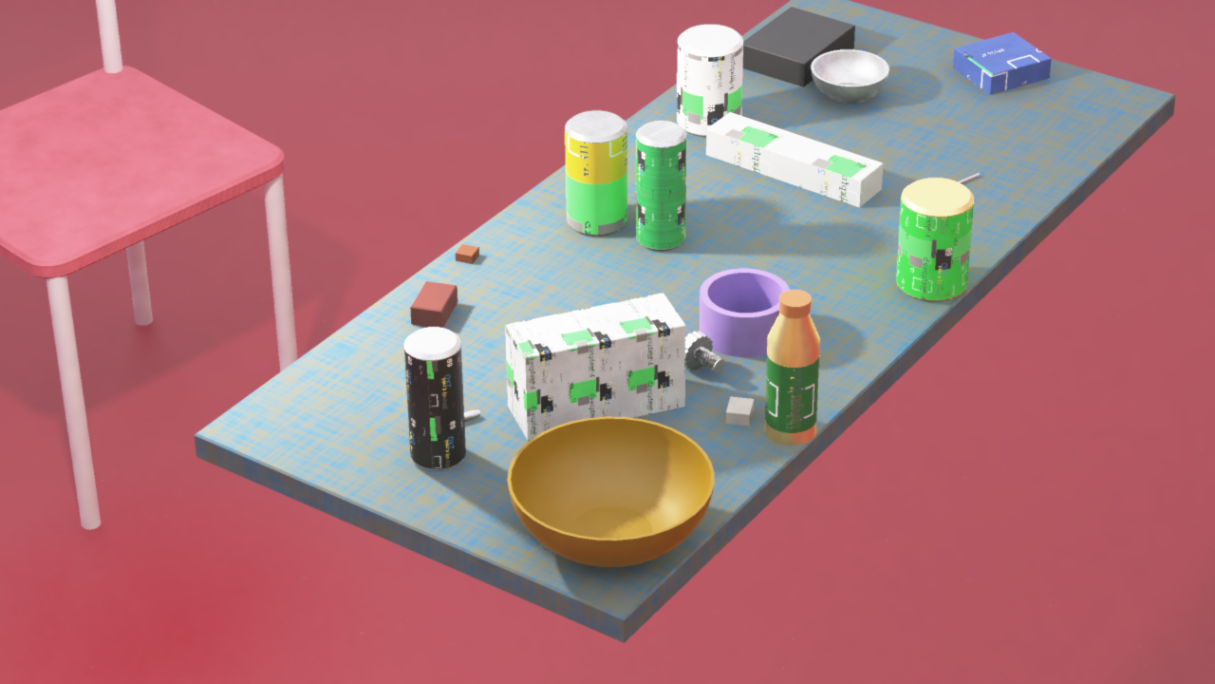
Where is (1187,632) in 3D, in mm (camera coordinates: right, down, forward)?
(799, 399, 3769)

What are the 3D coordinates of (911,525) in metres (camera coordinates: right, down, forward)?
(0.441, 0.267, 3.972)

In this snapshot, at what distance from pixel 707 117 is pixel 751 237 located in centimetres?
22.0

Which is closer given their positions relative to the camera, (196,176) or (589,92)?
(196,176)

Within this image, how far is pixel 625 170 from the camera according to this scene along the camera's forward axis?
2926 mm

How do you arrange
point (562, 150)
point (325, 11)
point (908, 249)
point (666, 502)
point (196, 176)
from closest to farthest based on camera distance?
point (666, 502) → point (908, 249) → point (196, 176) → point (562, 150) → point (325, 11)

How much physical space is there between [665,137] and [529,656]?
3.607ft

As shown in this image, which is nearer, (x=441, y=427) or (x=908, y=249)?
(x=441, y=427)

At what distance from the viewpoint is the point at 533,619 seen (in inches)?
149.64

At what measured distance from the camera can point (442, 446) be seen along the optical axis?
2.58m

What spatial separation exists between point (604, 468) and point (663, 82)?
2.61m

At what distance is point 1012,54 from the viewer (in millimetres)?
3234

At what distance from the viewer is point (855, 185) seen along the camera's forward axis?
117.55 inches

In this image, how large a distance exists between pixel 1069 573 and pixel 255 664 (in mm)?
1149

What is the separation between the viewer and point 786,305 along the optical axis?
2.56 metres

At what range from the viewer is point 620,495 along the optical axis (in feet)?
8.38

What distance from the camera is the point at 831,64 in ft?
10.59
